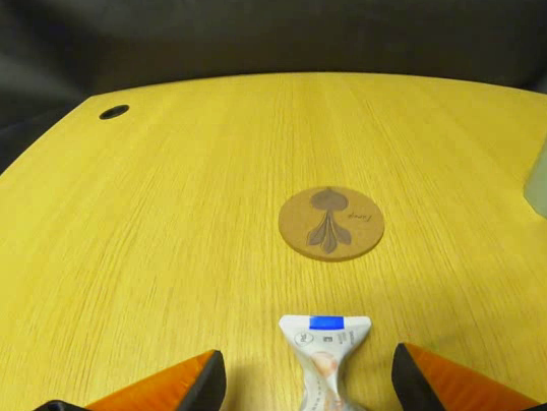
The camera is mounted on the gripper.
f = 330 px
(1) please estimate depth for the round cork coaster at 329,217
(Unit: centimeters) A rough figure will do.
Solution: About 26 cm
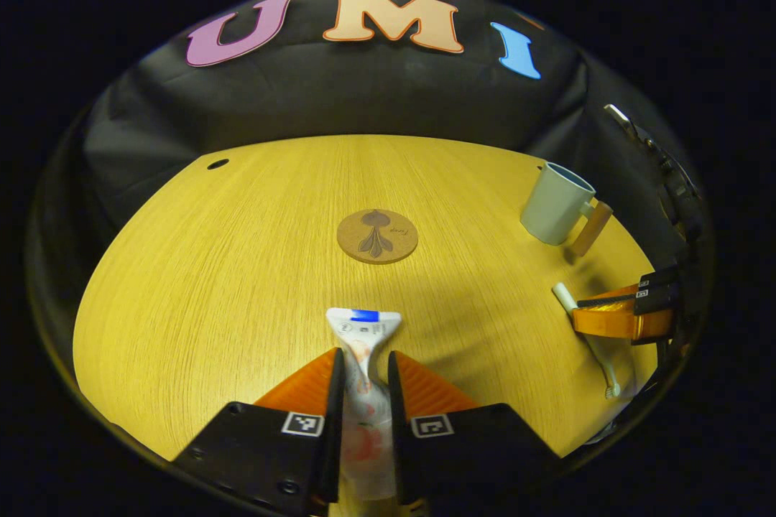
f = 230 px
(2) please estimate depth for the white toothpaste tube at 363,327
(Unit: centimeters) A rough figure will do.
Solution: About 15 cm
